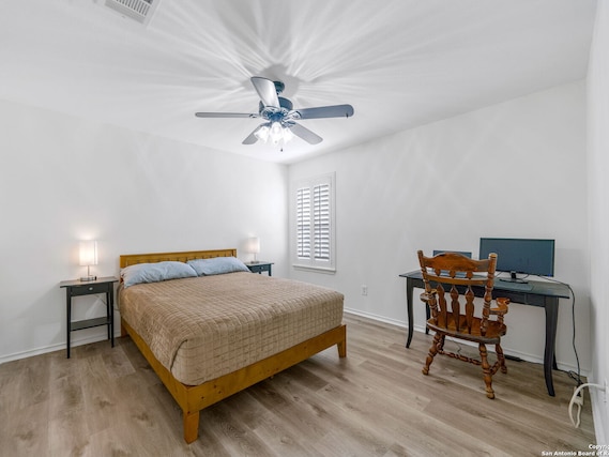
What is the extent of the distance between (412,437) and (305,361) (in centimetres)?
122

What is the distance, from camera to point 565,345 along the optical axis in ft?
8.73

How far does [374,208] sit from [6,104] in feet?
14.5

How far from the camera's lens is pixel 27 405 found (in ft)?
6.53

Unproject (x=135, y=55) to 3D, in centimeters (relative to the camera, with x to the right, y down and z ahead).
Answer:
(-127, -130, 203)

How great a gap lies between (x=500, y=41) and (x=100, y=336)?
4.79 m

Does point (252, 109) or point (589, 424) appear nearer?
point (589, 424)

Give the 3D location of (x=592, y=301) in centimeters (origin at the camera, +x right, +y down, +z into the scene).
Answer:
(232, 59, 237)

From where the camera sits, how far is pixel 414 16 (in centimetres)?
177

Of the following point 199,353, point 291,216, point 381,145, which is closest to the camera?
point 199,353

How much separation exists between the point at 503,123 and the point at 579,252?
1412 mm

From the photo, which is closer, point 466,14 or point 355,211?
point 466,14

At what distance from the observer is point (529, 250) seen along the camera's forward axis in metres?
2.65

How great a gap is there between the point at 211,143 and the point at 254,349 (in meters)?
3.18

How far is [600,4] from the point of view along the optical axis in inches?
64.6

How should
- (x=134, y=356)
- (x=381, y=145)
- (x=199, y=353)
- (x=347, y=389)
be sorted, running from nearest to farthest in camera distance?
1. (x=199, y=353)
2. (x=347, y=389)
3. (x=134, y=356)
4. (x=381, y=145)

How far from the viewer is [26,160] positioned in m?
2.83

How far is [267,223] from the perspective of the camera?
5134 mm

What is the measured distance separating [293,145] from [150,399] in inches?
137

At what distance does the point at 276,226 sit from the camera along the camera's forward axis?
5.29 meters

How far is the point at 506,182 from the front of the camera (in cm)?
299

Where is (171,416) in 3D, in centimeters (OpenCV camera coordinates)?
(-93, 132, 191)

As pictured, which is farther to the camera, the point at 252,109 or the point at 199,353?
the point at 252,109
